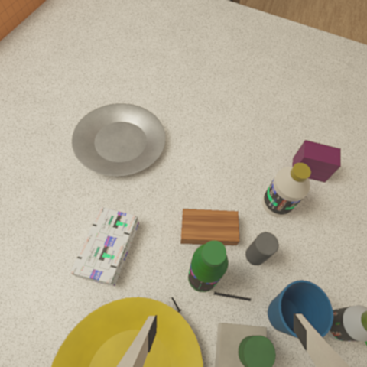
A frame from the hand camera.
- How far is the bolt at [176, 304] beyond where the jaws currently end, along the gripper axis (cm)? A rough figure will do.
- 30 centimetres
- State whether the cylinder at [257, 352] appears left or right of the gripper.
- right
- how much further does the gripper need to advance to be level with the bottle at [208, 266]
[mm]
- 199 millimetres
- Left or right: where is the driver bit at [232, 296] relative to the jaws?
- right
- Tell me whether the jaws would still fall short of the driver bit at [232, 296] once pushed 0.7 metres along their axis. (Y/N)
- N
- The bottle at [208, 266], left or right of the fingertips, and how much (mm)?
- 10 millimetres to the left
